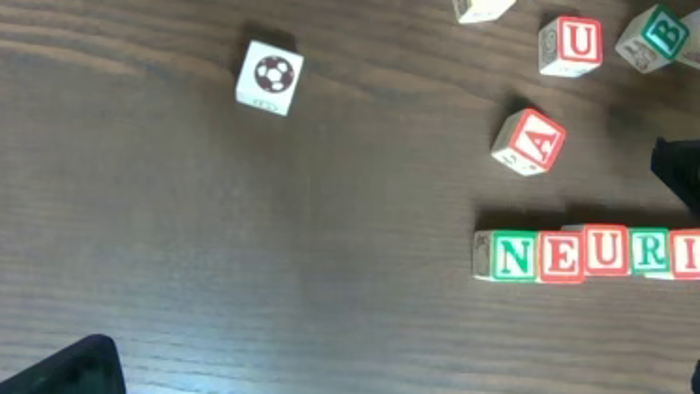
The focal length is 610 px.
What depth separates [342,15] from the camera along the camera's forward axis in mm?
381

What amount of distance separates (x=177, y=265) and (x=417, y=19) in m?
0.210

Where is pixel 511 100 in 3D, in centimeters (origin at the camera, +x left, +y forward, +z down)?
(-10.8, 39.4, -6.4)

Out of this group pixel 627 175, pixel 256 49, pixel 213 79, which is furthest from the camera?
pixel 627 175

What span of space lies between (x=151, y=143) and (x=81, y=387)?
28.0 cm

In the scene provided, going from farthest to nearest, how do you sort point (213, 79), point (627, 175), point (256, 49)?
point (627, 175)
point (213, 79)
point (256, 49)

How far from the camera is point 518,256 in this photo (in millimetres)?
354

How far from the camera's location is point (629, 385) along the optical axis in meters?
0.391

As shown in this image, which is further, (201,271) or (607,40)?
(607,40)

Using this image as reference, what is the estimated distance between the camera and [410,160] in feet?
1.246

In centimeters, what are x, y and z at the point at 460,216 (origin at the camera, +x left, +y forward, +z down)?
(-7.0, 38.2, 1.2)

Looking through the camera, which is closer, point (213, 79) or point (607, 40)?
point (213, 79)

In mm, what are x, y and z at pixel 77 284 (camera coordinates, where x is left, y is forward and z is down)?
(145, 345, 46)

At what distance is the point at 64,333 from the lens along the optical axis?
343mm

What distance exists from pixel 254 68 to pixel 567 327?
0.252 m

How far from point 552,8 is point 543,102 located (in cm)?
6.8

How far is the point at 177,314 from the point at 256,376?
0.184 feet

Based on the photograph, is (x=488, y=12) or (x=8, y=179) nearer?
(x=8, y=179)

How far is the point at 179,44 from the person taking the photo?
36.4 cm

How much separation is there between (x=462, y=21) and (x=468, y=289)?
0.173m

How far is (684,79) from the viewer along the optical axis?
41.6cm

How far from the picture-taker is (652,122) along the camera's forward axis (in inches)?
16.12

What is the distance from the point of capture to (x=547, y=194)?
1.288ft
